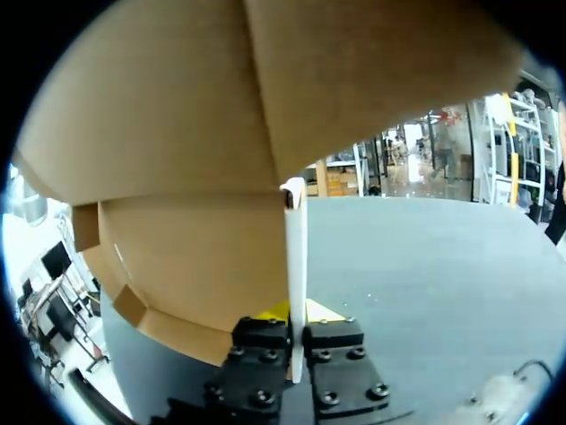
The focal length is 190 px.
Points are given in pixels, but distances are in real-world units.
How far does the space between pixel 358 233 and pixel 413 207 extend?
20.3 cm

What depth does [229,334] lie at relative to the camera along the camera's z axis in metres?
0.141

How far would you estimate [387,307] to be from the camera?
159 millimetres

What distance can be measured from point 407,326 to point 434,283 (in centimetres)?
7.8

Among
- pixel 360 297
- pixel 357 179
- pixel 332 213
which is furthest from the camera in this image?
pixel 357 179

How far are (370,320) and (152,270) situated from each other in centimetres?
21.6

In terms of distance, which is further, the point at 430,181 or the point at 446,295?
the point at 430,181

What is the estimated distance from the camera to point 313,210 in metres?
0.528

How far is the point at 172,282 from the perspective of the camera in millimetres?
134

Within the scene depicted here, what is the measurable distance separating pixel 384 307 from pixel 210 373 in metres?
0.193

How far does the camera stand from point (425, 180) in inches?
111.23

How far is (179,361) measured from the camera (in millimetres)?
133

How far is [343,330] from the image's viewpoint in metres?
0.063

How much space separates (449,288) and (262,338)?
22.5 cm

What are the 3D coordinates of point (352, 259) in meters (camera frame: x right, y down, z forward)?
(0.103, 0.070, 0.262)

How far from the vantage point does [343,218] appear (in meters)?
0.422

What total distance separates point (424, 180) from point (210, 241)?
3950 mm

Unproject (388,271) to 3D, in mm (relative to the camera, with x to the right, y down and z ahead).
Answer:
(141, 77, 213)

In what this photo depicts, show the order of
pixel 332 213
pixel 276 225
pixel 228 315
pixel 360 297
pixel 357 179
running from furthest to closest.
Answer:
pixel 357 179 → pixel 332 213 → pixel 360 297 → pixel 228 315 → pixel 276 225

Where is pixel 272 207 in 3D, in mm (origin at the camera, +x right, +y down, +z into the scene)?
(-5, -2, 94)

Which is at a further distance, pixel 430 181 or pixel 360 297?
pixel 430 181

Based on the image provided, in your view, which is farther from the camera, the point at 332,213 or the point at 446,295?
the point at 332,213

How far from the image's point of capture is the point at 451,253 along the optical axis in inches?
7.71
